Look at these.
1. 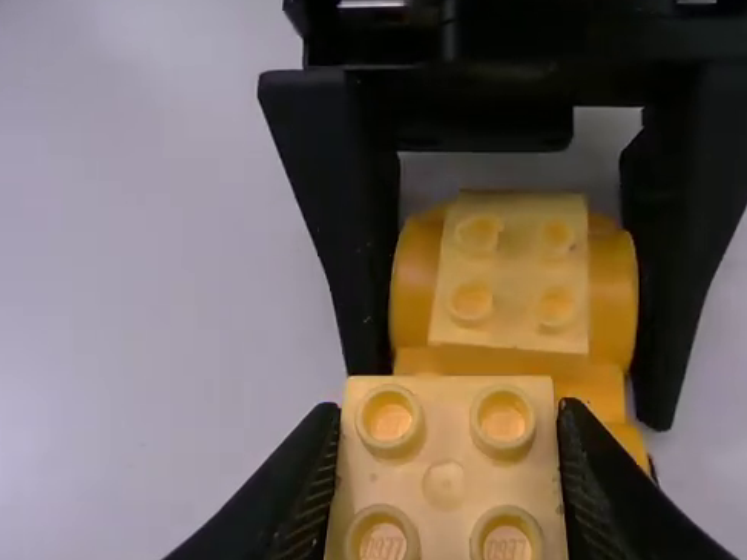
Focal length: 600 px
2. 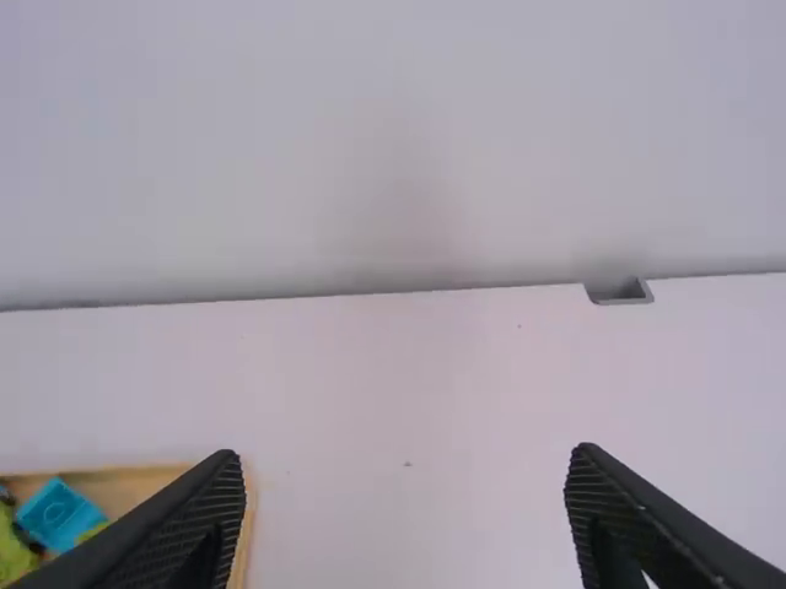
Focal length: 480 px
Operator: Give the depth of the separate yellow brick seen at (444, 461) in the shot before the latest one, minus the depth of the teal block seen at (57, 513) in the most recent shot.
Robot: -25.1 cm
